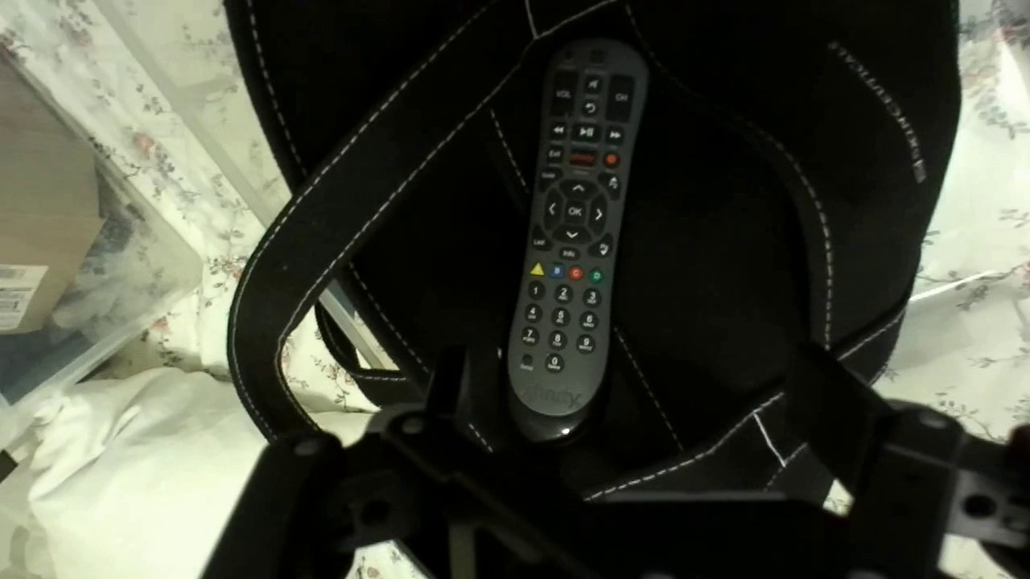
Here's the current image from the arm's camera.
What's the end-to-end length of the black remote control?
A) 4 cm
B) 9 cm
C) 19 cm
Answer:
C) 19 cm
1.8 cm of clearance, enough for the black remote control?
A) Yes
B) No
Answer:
B) No
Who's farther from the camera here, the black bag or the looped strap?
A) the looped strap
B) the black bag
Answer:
B) the black bag
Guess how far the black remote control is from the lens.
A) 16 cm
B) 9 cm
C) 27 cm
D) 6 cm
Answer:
C) 27 cm
